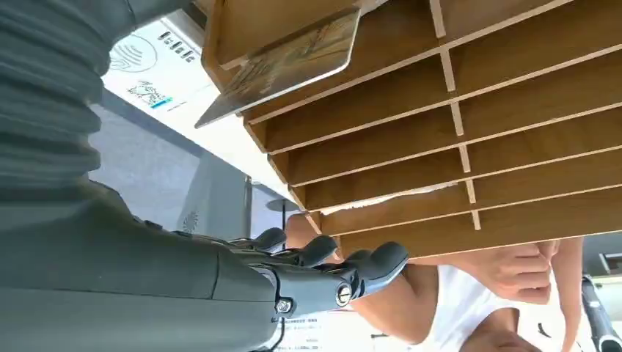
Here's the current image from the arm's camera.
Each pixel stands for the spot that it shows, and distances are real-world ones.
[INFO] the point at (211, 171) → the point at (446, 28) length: 134 centimeters
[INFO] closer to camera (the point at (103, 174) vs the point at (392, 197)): the point at (392, 197)
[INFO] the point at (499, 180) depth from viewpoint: 19 centimeters
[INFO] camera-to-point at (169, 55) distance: 19 centimeters
